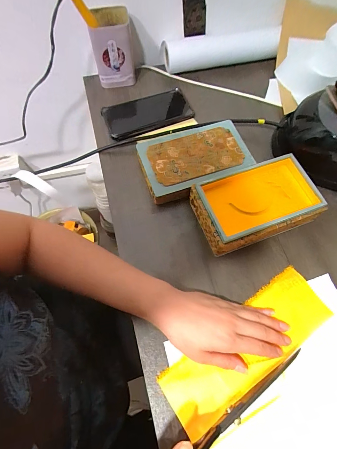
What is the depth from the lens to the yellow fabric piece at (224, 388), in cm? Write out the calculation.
Edge pixels: (174, 413), (311, 286)
Real span parallel to the image plane ≈ 25.1 cm
Span in the image = sqrt((311 - 174)^2 + (413 - 286)^2) = 187 px
Focal length ≈ 260 px
Depth = focal length * real span / span in the image = 260 * 25.1 / 187 = 34.9 cm
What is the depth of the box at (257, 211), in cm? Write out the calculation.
Edge pixels: (199, 223), (311, 180)
Real span parallel to the image plane ≈ 19.1 cm
Span in the image = sqrt((311 - 199)^2 + (223 - 180)^2) = 120 px
Depth = focal length * real span / span in the image = 260 * 19.1 / 120 = 41.4 cm
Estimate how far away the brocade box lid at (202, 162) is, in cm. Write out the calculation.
Edge pixels: (144, 176), (245, 143)
Real span parallel to the image plane ≈ 18.6 cm
Span in the image = sqrt((245 - 144)^2 + (176 - 143)^2) = 106 px
Depth = focal length * real span / span in the image = 260 * 18.6 / 106 = 45.6 cm
